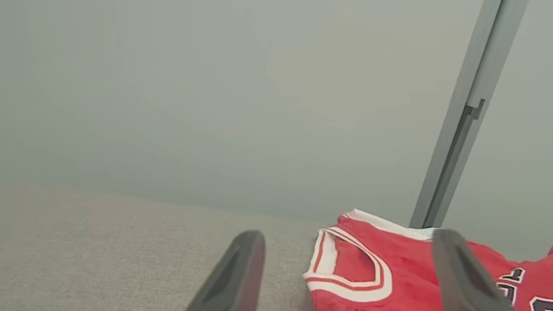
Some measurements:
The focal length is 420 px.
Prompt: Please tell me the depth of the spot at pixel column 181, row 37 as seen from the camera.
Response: 65.9 cm

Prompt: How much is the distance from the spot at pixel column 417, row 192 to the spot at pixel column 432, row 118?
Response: 13.6 cm

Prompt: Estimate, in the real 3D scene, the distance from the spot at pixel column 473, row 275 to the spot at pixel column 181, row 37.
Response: 63.3 cm

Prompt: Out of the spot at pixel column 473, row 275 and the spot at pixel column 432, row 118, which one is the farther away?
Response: the spot at pixel column 432, row 118

